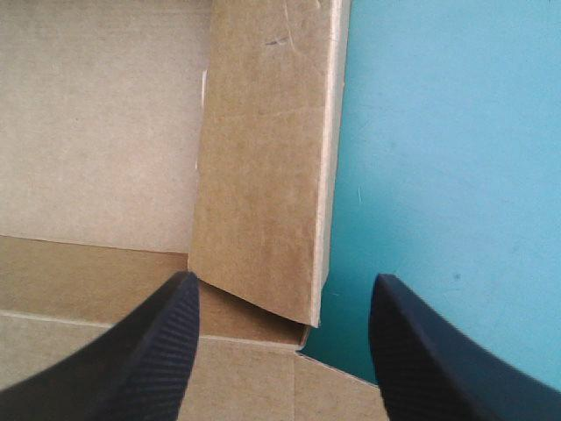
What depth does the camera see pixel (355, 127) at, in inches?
That's 10.9 inches.

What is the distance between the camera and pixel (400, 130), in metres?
Maybe 0.271 metres.

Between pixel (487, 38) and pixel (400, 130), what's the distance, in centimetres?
7.3 centimetres

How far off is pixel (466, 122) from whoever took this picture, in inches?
Its depth is about 10.4 inches.

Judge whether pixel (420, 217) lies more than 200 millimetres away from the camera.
yes

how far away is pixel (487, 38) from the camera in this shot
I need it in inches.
Its depth is about 10.3 inches.

